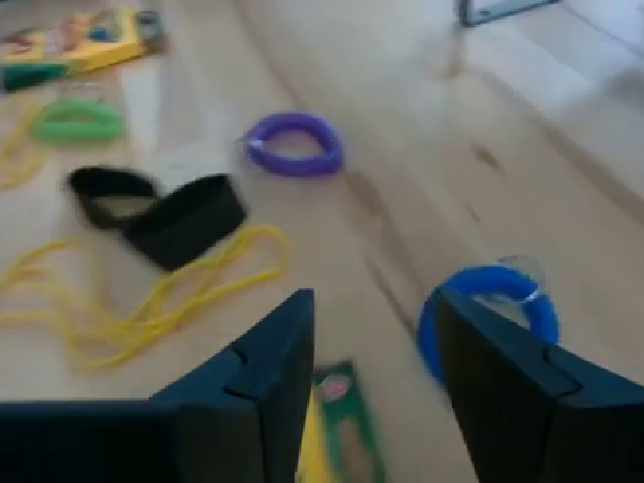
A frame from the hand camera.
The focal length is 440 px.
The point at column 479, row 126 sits 240 mm from the camera.
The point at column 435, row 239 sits 197 mm from the camera.
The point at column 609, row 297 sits 174 mm from the camera.
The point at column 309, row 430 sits 155 mm from the camera.
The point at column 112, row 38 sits 320 mm from the camera.
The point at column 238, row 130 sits 259 mm from the camera.
